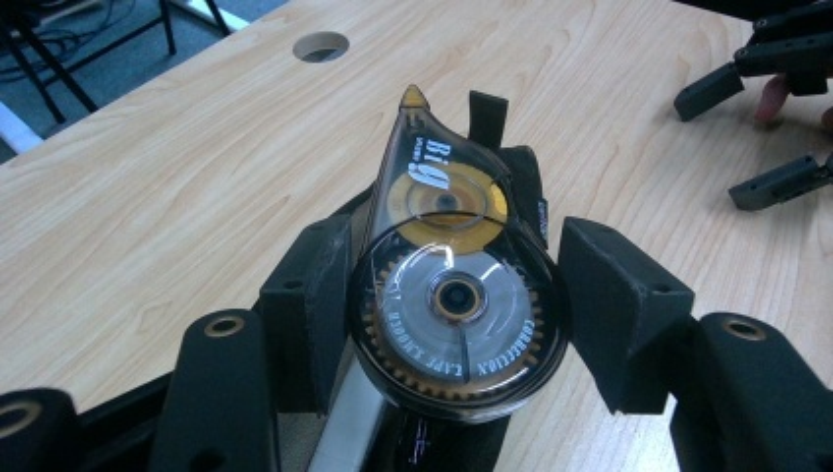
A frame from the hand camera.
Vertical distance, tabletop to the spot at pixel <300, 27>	0 mm
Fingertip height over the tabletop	111 mm
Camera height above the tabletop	206 mm
